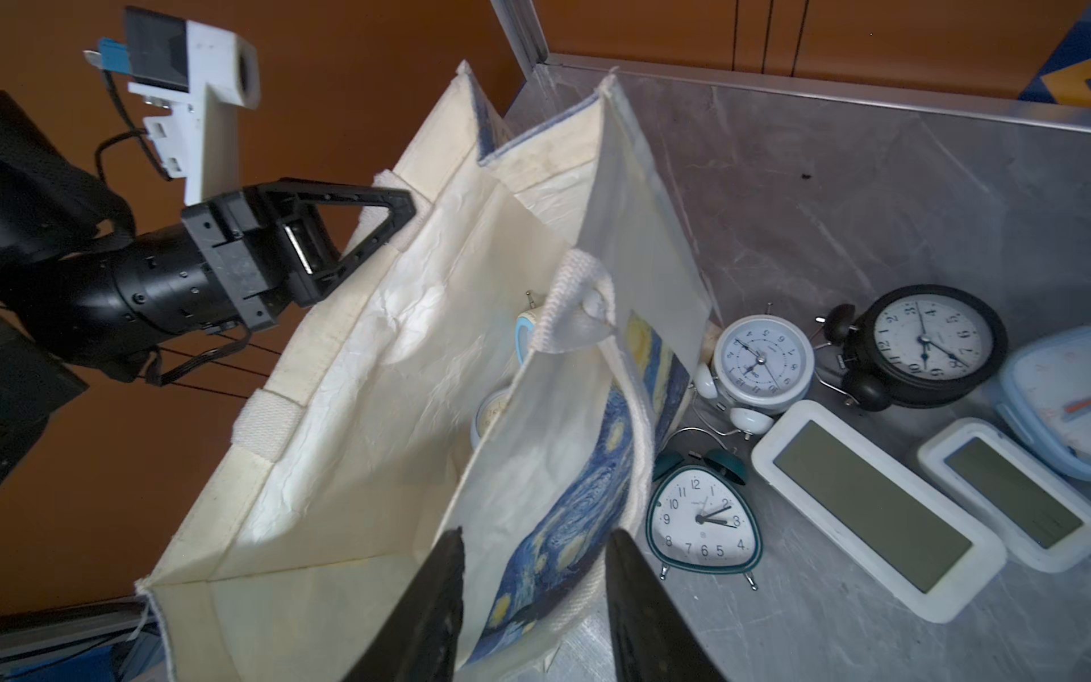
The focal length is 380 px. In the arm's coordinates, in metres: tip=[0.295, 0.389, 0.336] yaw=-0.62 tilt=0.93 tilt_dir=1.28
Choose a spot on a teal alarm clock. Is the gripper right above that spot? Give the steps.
Teal alarm clock: at (704, 520)
Spot straight below the gripper: (665, 522)
Offset right in the picture ≈ 0.032 m
Offset up in the picture ≈ 0.002 m
Picture right, in the arm's axes = (cos(yaw), sin(yaw)) = (cos(-0.62), sin(-0.62)) = (0.814, -0.581)
Picture up, in the arm's axes = (-sin(yaw), cos(yaw)) = (0.581, 0.814)
Move = offset right * picture right + offset up * picture up = 0.032 * (0.814, -0.581) + 0.002 * (0.581, 0.814) = (0.027, -0.017) m
Target = tip + move = (0.295, 0.389) + (0.027, -0.017) = (0.322, 0.372) m
Distance to move = sqrt(0.027^2 + (-0.017)^2) = 0.032 m
Lined up (within 0.02 m)? 0.032 >= 0.02, so no
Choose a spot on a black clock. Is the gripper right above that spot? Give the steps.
Black clock: at (927, 343)
Spot straight below the gripper: (665, 522)
Offset right in the picture ≈ 0.213 m
Offset up in the picture ≈ 0.124 m
Picture right, in the arm's axes = (cos(yaw), sin(yaw)) = (cos(-0.62), sin(-0.62)) = (0.814, -0.581)
Picture up, in the arm's axes = (-sin(yaw), cos(yaw)) = (0.581, 0.814)
Move = offset right * picture right + offset up * picture up = 0.213 * (0.814, -0.581) + 0.124 * (0.581, 0.814) = (0.245, -0.023) m
Target = tip + move = (0.295, 0.389) + (0.245, -0.023) = (0.540, 0.366) m
Distance to move = sqrt(0.245^2 + (-0.023)^2) = 0.246 m
Lined up (within 0.02 m)? 0.246 >= 0.02, so no
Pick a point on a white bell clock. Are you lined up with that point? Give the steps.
White bell clock: at (762, 361)
Spot straight below the gripper: (665, 522)
Offset right in the picture ≈ 0.096 m
Offset up in the picture ≈ 0.122 m
Picture right, in the arm's axes = (cos(yaw), sin(yaw)) = (cos(-0.62), sin(-0.62)) = (0.814, -0.581)
Picture up, in the arm's axes = (-sin(yaw), cos(yaw)) = (0.581, 0.814)
Move = offset right * picture right + offset up * picture up = 0.096 * (0.814, -0.581) + 0.122 * (0.581, 0.814) = (0.149, 0.044) m
Target = tip + move = (0.295, 0.389) + (0.149, 0.044) = (0.444, 0.433) m
Distance to move = sqrt(0.149^2 + 0.044^2) = 0.155 m
Lined up (within 0.02 m)? 0.155 >= 0.02, so no
